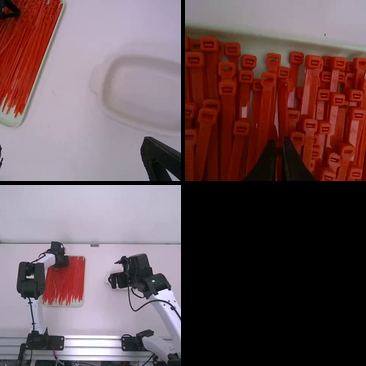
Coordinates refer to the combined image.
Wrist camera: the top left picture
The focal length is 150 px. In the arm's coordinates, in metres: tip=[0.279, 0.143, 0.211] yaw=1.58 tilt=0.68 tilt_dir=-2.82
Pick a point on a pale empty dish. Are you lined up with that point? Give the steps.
Pale empty dish: at (145, 86)
Going straight down, the gripper lands at: (98, 128)
Gap right in the picture ≈ 0.104 m
Gap up in the picture ≈ 0.089 m
Picture right, in the arm's axes = (cos(yaw), sin(yaw)) = (cos(1.58), sin(1.58)) = (-0.009, 1.000)
Picture up, in the arm's axes = (-sin(yaw), cos(yaw)) = (-1.000, -0.009)
Move = gap right × picture right + gap up × picture up = 0.104 × (-0.009, 1.000) + 0.089 × (-1.000, -0.009) = (-0.090, 0.103) m
Goal = tip + move = (0.279, 0.143) + (-0.090, 0.103) = (0.189, 0.246) m
Distance to move = √((-0.090)² + 0.103²) = 0.137 m
Lined up (within 0.02 m)? 0.137 ≥ 0.02, so no
